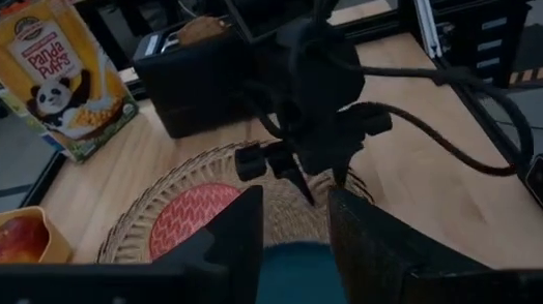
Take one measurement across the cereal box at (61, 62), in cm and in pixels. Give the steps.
Real span ≈ 19.1 cm
Opposite edges: (13, 110), (91, 33)
Apparent span = √((91 - 13)² + (110 - 33)²) = 110 px
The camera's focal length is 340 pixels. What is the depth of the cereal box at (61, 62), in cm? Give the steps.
Depth = focal length · real span / apparent span = 340 · 19.1 / 110 = 59.0 cm
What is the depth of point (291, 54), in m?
0.267
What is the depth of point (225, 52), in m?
0.524
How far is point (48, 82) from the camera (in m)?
0.576
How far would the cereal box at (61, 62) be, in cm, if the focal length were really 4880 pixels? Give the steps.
Depth = focal length · real span / apparent span = 4880 · 19.1 / 110 = 847.3 cm
